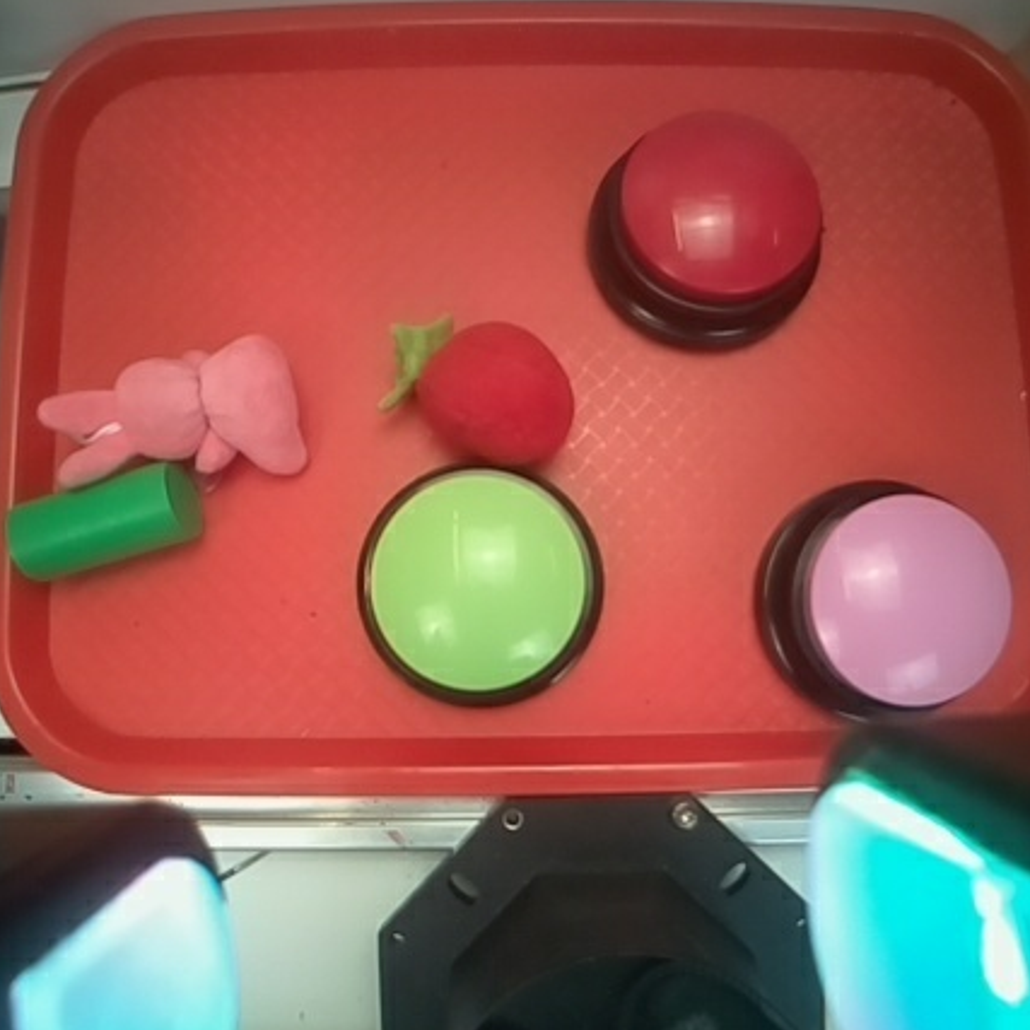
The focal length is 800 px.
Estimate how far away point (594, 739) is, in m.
0.291
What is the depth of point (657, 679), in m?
0.294
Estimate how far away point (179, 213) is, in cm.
30.3
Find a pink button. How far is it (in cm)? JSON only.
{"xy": [905, 599], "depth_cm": 26.0}
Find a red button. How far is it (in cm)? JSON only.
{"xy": [720, 208], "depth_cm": 26.7}
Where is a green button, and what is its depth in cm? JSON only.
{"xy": [478, 580], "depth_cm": 26.2}
